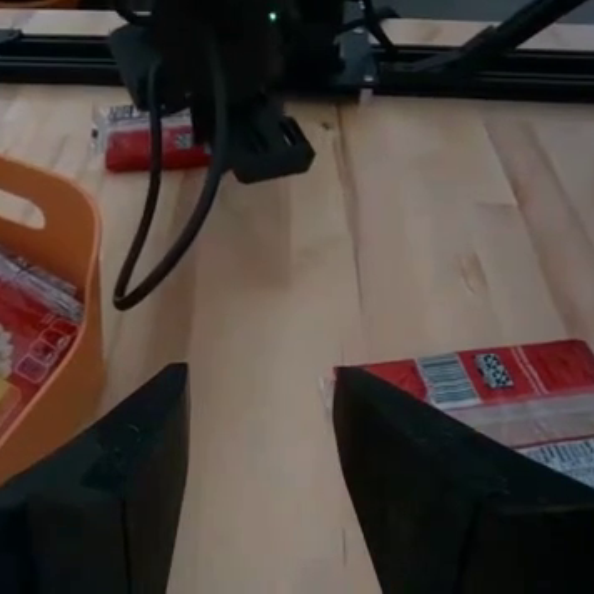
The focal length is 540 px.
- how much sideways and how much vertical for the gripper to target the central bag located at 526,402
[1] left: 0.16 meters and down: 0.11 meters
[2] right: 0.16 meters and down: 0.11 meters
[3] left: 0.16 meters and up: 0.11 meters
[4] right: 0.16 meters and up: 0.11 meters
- [2]
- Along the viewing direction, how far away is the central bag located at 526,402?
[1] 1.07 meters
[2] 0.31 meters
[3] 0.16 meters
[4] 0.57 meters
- [2]
